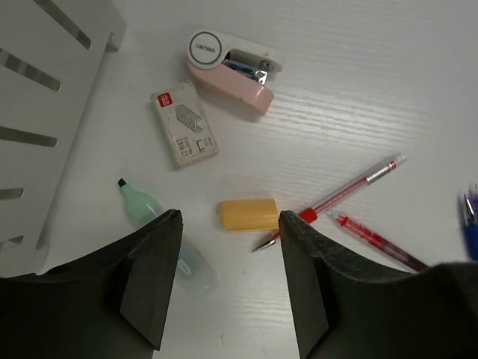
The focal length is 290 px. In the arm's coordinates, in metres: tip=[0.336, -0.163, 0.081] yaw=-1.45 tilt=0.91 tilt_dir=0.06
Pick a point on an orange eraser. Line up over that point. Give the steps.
Orange eraser: pixel (247, 214)
Where the gripper would land: (226, 208)
Error right in the image ≈ 0.015 m
Error up in the image ≈ -0.004 m
Image right, in the arm's axes = (cos(yaw), sin(yaw)) = (cos(-1.45), sin(-1.45)) = (0.121, -0.993)
Image up, in the arm's axes = (-sin(yaw), cos(yaw)) = (0.993, 0.121)
Move = error right × image right + error up × image up = 0.015 × (0.121, -0.993) + (-0.004) × (0.993, 0.121) = (-0.002, -0.015) m
Goal = tip + move = (0.336, -0.163) + (-0.002, -0.015) = (0.334, -0.178) m
Distance to move = √((-0.002)² + (-0.015)²) = 0.015 m
Lined up before moving (within 0.02 m)? 0.015 < 0.02, so yes
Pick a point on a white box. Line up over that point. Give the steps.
White box: pixel (45, 112)
Where the gripper would land: (226, 208)
Error right in the image ≈ -0.098 m
Error up in the image ≈ 0.055 m
Image right, in the arm's axes = (cos(yaw), sin(yaw)) = (cos(-1.45), sin(-1.45)) = (0.121, -0.993)
Image up, in the arm's axes = (-sin(yaw), cos(yaw)) = (0.993, 0.121)
Move = error right × image right + error up × image up = -0.098 × (0.121, -0.993) + 0.055 × (0.993, 0.121) = (0.043, 0.104) m
Goal = tip + move = (0.336, -0.163) + (0.043, 0.104) = (0.379, -0.059) m
Distance to move = √(0.043² + 0.104²) = 0.113 m
Lined up before moving (within 0.02 m)? 0.113 ≥ 0.02, so no
